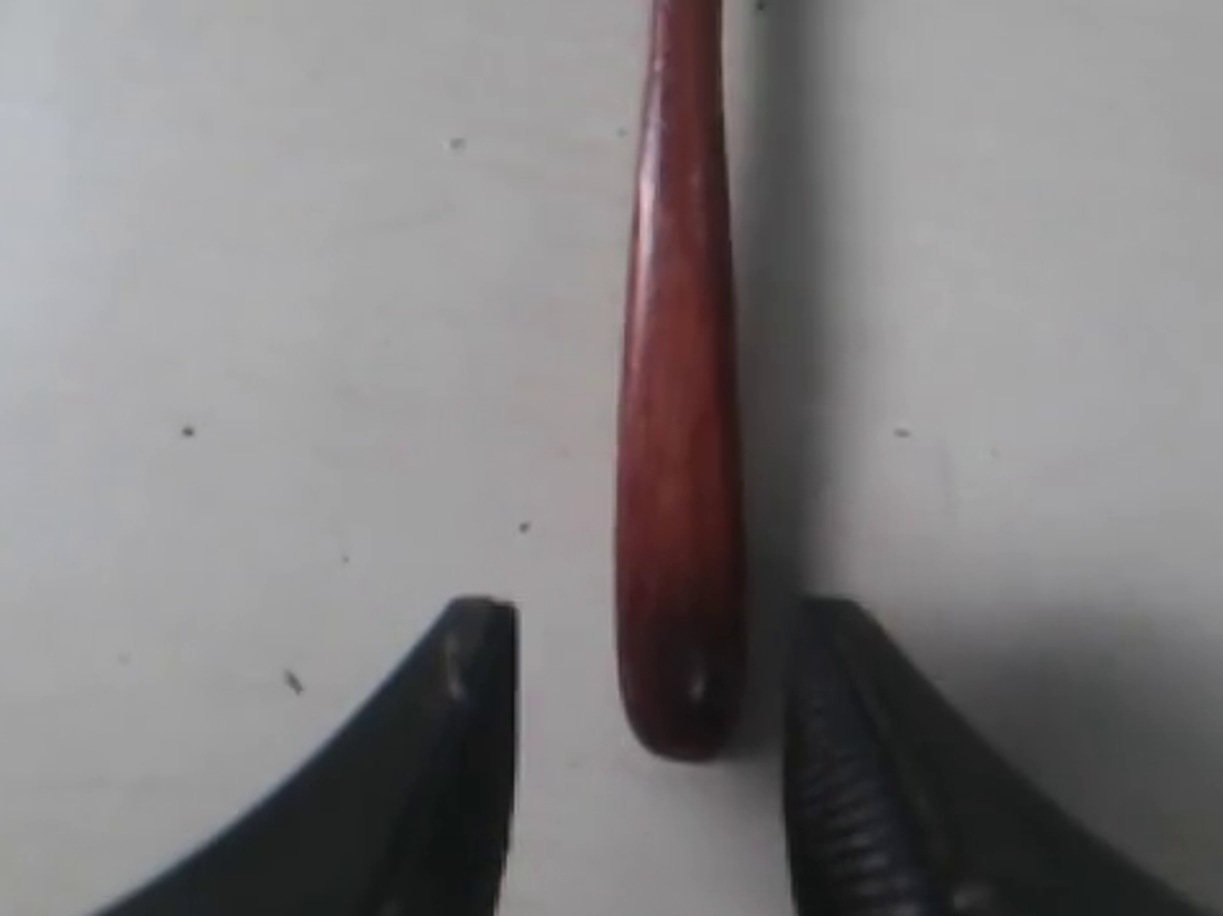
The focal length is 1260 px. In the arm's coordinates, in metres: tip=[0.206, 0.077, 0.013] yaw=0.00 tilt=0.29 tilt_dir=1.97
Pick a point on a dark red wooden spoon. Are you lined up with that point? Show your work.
Dark red wooden spoon: pixel (681, 633)
Spot straight below the gripper: (672, 635)
Error right in the picture ≈ 0.001 m
Error up in the picture ≈ 0.000 m
Picture right, in the arm's axes = (cos(yaw), sin(yaw)) = (cos(0.00), sin(0.00)) = (1.000, 0.000)
Picture up, in the arm's axes = (-sin(yaw), cos(yaw)) = (0.000, 1.000)
Move = error right * picture right + error up * picture up = 0.001 * (1.000, 0.000) + 0.000 * (0.000, 1.000) = (0.001, 0.000) m
Target = tip + move = (0.206, 0.077) + (0.001, 0.000) = (0.207, 0.077) m
Distance to move = sqrt(0.001^2 + 0.000^2) = 0.001 m
Lined up (within 0.02 m)? 0.001 < 0.02, so yes
